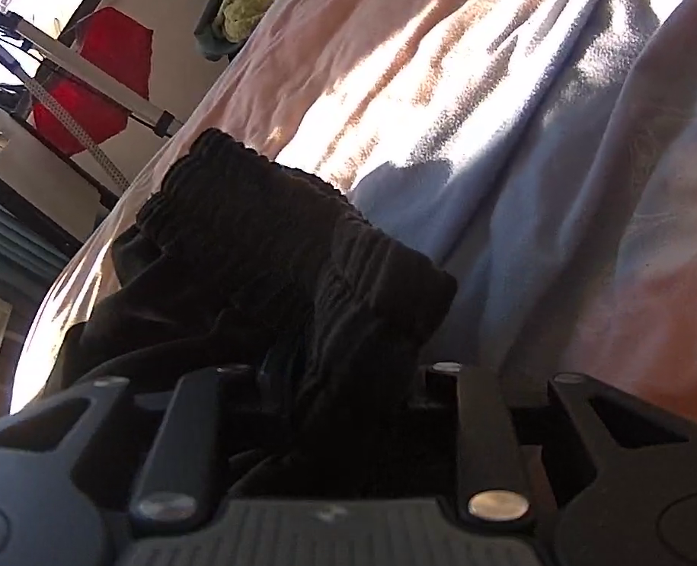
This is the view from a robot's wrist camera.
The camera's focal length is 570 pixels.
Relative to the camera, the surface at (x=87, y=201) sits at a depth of 1225mm.
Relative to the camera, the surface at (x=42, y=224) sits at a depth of 1023mm.
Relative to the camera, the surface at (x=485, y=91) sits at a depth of 272mm.
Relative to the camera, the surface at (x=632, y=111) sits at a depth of 184mm.
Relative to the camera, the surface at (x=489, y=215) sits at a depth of 231mm.
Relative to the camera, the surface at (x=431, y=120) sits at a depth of 292mm.
